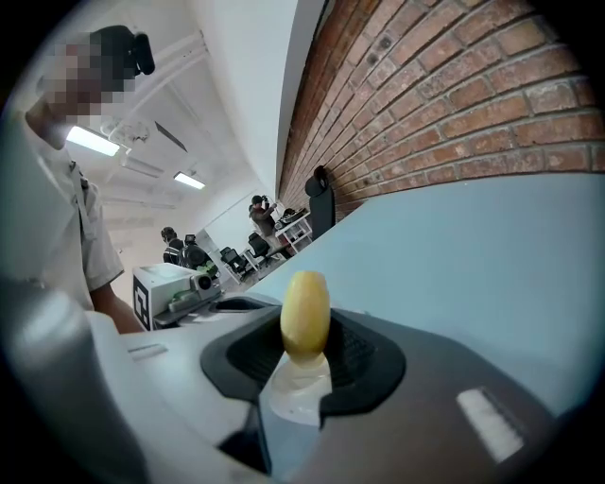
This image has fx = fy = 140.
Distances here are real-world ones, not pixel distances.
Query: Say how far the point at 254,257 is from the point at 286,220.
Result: Roughly 2.19 m.
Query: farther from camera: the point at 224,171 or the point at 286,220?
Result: The point at 224,171.
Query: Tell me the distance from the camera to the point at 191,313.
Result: Roughly 0.12 m.
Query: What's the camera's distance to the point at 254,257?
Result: Roughly 3.84 m.
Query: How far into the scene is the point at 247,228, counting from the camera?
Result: Roughly 4.30 m.
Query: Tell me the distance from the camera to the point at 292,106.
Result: Roughly 0.63 m.
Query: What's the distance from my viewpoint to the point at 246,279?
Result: Roughly 4.09 m.
